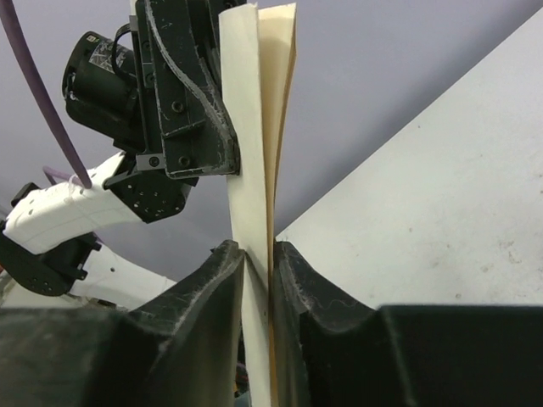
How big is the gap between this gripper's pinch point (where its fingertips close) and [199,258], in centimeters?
76.1

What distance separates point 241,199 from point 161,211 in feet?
0.725

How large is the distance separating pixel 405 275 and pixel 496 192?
0.171 meters

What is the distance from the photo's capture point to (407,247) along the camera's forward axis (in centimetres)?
56.8

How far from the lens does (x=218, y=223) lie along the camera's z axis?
0.837 meters

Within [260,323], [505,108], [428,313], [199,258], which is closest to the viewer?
[428,313]

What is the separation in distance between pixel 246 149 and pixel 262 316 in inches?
2.56

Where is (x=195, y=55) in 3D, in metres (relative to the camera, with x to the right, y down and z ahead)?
(-0.038, -0.074, 0.182)

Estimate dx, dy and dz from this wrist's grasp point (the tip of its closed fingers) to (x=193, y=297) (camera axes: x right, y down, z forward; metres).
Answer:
(-0.011, 0.004, -0.065)

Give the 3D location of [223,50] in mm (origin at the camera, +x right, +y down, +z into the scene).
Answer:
(-19, -60, 143)

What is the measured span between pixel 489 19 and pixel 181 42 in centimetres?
72.2

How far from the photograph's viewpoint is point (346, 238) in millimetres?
673

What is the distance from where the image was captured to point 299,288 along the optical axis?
91mm

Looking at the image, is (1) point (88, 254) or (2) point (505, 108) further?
(2) point (505, 108)

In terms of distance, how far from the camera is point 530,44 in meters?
0.624

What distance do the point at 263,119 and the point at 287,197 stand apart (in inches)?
27.30

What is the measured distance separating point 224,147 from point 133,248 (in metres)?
0.766

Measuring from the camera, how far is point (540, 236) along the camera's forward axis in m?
0.439

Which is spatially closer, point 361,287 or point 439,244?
point 439,244

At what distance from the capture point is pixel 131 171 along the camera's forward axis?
0.335 m

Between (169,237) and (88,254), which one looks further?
(169,237)

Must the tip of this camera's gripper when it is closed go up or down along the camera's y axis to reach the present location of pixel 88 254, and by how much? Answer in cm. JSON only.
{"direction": "down", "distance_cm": 5.1}

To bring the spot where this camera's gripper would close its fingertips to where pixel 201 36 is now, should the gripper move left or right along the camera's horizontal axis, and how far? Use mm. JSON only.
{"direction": "left", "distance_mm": 31}

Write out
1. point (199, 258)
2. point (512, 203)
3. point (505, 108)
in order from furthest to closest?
point (199, 258), point (505, 108), point (512, 203)

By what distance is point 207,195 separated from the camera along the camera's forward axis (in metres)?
0.793

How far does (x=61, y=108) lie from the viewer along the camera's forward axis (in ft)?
2.124

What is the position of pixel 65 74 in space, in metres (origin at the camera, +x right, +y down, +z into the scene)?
(-0.149, -0.094, 0.261)
